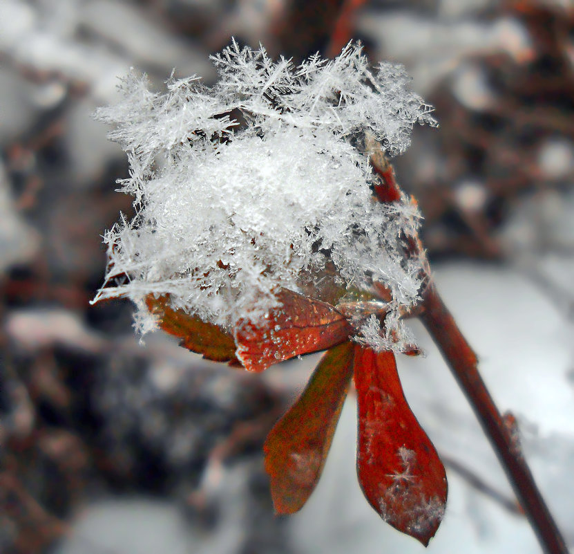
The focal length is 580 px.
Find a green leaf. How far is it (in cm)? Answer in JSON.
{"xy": [307, 432], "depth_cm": 4.2}
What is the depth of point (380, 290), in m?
0.041
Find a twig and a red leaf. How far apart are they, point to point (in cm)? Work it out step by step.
Twig: at (472, 379), depth ≈ 4.4 cm
Red leaf: at (396, 451), depth ≈ 4.1 cm
Offset in the image plane ≈ 0.8 cm
Depth offset = 4.4 - 4.1 = 0.3 cm
Distance = sqrt(offset in the image plane^2 + depth offset^2) = sqrt(0.8^2 + 0.3^2) = 0.9 cm
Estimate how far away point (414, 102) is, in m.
0.043
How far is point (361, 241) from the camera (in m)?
0.042
